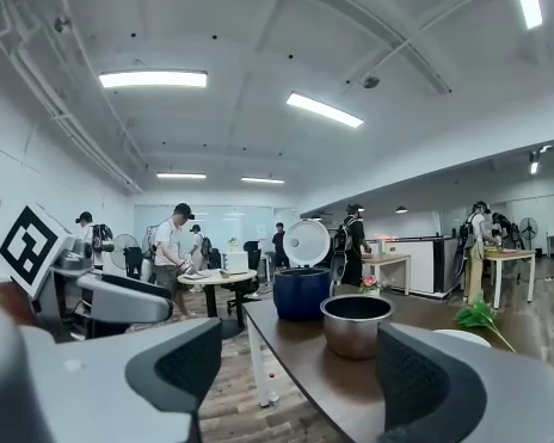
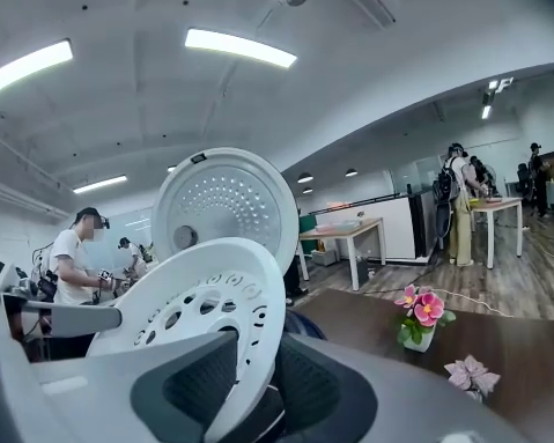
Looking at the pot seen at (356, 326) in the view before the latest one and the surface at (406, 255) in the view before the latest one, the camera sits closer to the pot seen at (356, 326) in the view before the latest one.
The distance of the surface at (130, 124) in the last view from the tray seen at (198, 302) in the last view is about 4.28 m.
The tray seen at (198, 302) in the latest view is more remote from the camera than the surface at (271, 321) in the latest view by 0.05 m.
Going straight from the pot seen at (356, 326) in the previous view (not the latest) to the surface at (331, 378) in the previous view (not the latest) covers 0.15 m.
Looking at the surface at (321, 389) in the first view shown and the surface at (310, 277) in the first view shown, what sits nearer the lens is the surface at (321, 389) in the first view shown.
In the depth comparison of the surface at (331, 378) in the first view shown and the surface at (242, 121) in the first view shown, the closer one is the surface at (331, 378) in the first view shown.
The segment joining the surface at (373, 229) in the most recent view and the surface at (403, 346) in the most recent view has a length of 2.55 m.
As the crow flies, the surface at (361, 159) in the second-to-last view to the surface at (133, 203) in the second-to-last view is 6.47 m.
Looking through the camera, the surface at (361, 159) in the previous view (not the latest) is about 3.79 m away.
